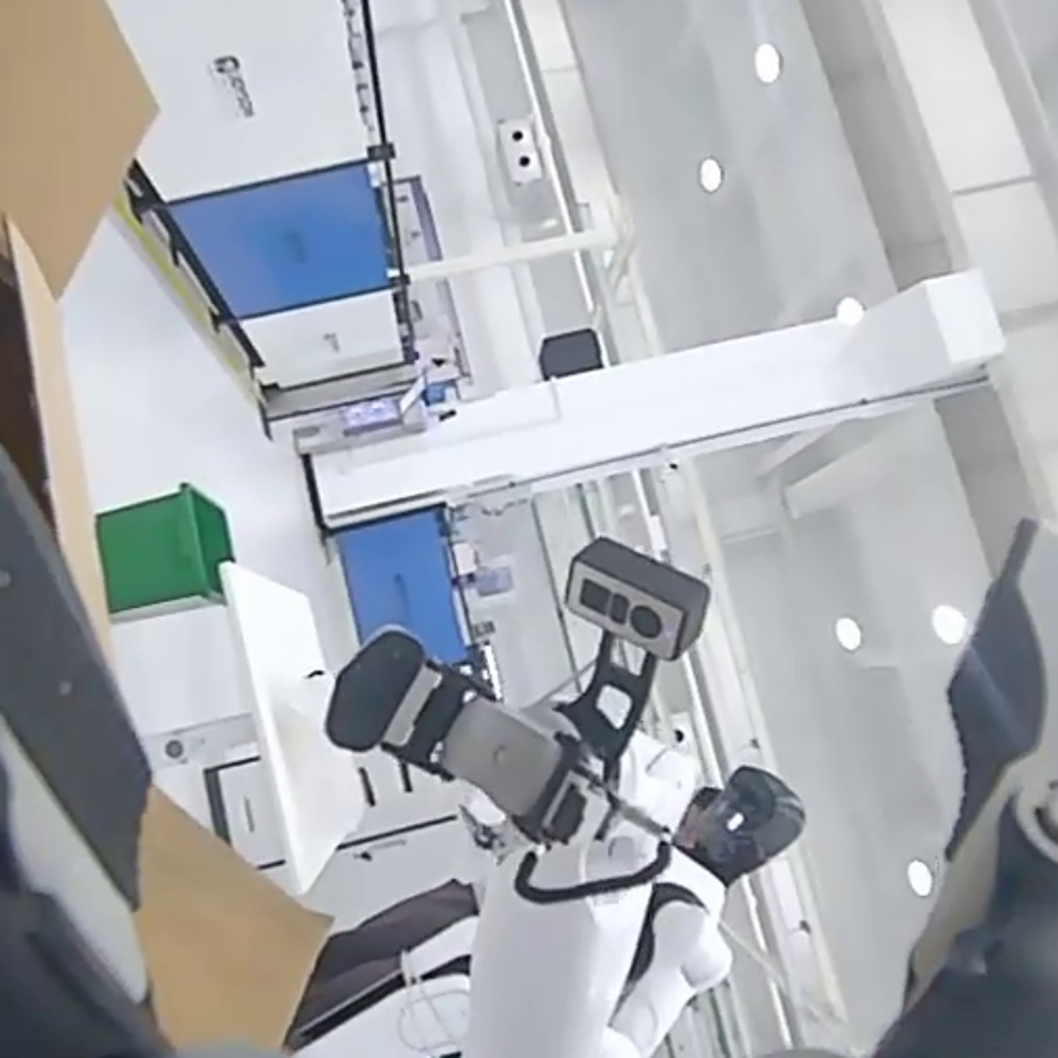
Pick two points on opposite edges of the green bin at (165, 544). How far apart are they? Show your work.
True size ≈ 23.1 cm
Edges: (157, 499), (176, 604)
Apparent size = √((176 − 157)² + (604 − 499)²) = 107 px
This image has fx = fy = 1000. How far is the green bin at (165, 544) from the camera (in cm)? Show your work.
Distance = focal length × true size / apparent size = 1000 × 23.1 / 107 = 215.9 cm
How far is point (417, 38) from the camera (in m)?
6.392
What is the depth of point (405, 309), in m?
5.621
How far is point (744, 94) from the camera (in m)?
5.981
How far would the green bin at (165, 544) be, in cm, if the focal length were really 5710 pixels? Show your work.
Distance = focal length × true size / apparent size = 5710 × 23.1 / 107 = 1232.7 cm
